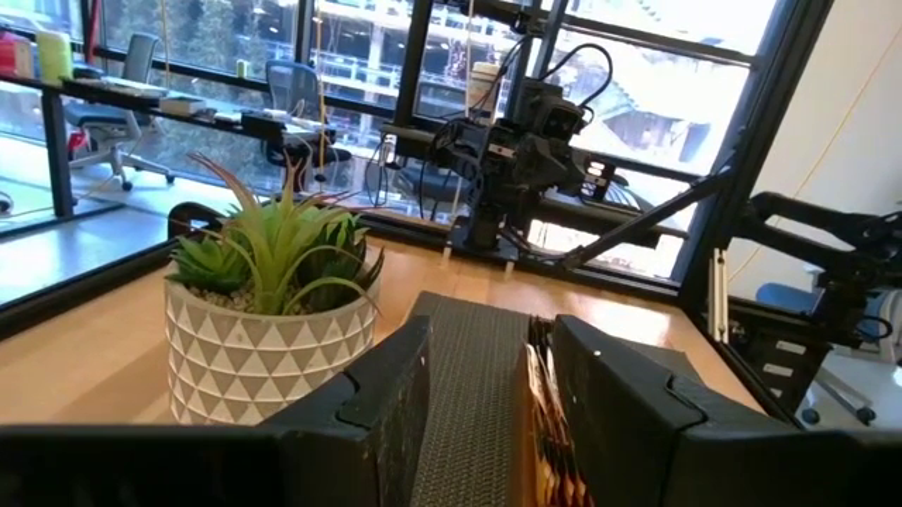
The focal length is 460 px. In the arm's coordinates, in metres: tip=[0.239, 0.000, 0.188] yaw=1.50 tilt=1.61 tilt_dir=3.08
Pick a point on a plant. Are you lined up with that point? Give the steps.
Plant: pixel (275, 254)
Where the gripper would land if lowered vertically: below the picture
Gap right in the picture ~ -0.114 m
Gap up in the picture ~ 0.177 m
Picture right, in the arm's axes = (cos(yaw), sin(yaw)) = (cos(1.50), sin(1.50)) = (0.071, 0.997)
Picture up, in the arm's axes = (-sin(yaw), cos(yaw)) = (-0.997, 0.071)
Move = gap right * picture right + gap up * picture up = -0.114 * (0.071, 0.997) + 0.177 * (-0.997, 0.071) = (-0.185, -0.101) m
Target = tip + move = (0.239, 0.000) + (-0.185, -0.101) = (0.054, -0.101) m
Distance to move = sqrt((-0.185)**2 + (-0.101)**2) = 0.211 m
Lined up (within 0.02 m)? 0.211 >= 0.02, so no
